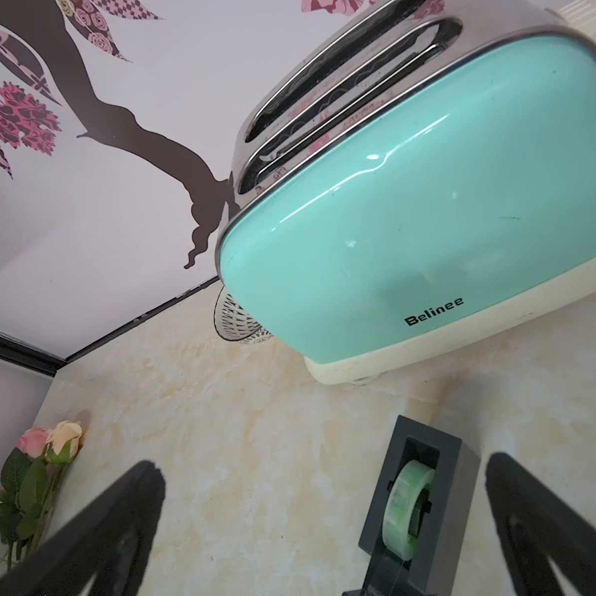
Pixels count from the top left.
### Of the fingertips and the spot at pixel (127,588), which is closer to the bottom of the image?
The spot at pixel (127,588).

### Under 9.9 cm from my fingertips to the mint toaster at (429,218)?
No.

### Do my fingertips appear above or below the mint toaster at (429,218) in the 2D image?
Below.

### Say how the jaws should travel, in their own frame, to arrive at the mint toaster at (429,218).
Right by 6.0 cm, up by 3.5 cm, forward by 12.7 cm.

